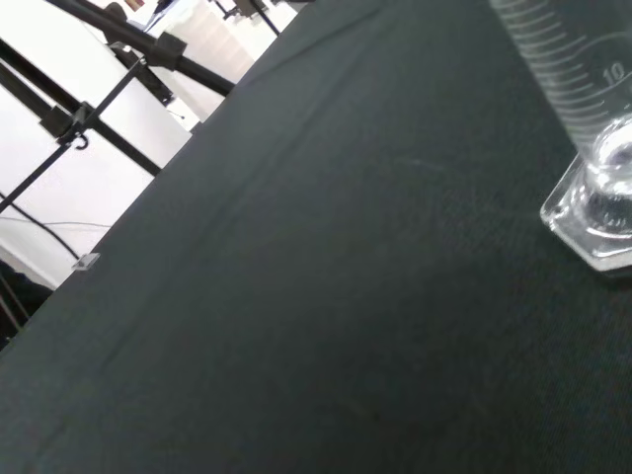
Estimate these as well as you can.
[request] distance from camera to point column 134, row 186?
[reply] Point column 134, row 186 sits about 95.6 in away.
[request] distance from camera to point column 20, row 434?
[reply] Point column 20, row 434 sits about 14.4 in away.
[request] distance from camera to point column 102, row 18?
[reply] Point column 102, row 18 sits about 27.1 in away.
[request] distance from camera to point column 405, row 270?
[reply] Point column 405, row 270 sits about 8.9 in away.
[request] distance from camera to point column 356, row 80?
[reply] Point column 356, row 80 sits about 16.4 in away.
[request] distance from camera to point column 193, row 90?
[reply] Point column 193, row 90 sits about 114.0 in away.
